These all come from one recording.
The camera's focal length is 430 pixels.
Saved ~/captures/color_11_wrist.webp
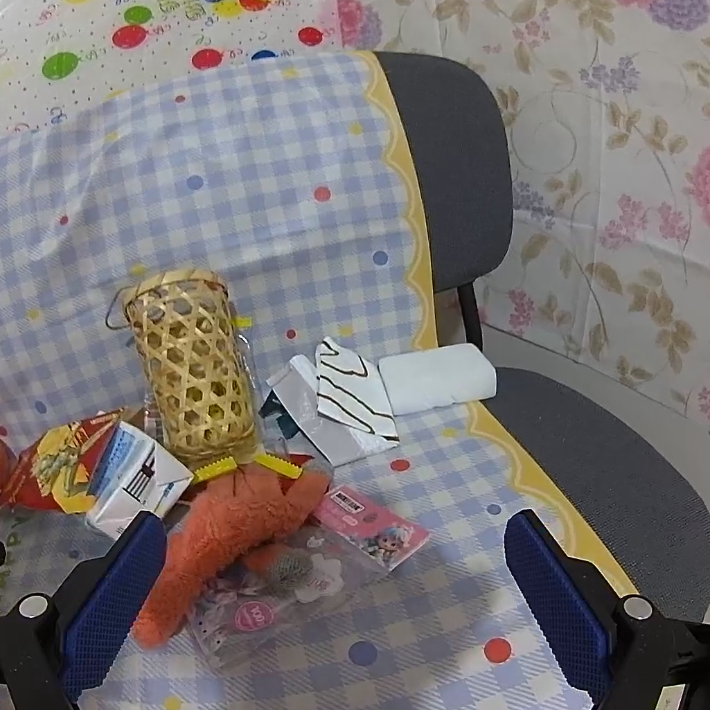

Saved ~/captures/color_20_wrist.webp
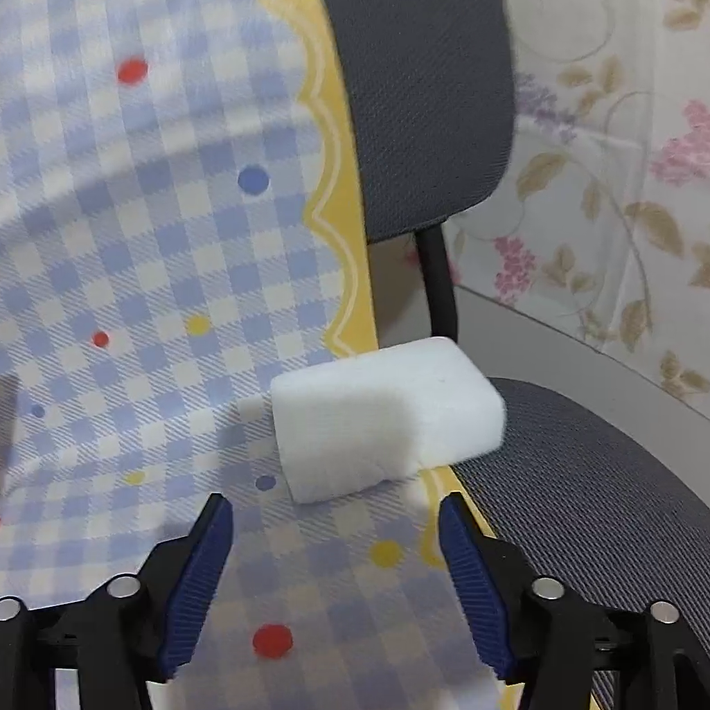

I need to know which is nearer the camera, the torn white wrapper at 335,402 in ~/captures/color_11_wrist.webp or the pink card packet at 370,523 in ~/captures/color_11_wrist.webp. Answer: the pink card packet
